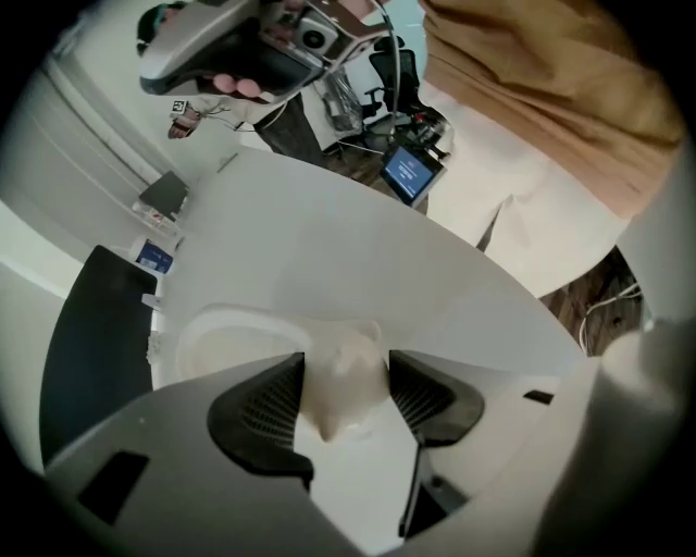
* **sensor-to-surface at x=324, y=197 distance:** 26.3 cm
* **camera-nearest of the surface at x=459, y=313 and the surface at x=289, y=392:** The surface at x=289, y=392
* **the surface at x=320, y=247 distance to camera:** 22.1 cm
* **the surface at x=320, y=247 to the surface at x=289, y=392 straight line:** 17.4 cm
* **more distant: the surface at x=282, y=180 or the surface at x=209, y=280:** The surface at x=282, y=180
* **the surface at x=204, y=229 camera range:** 39.1 cm
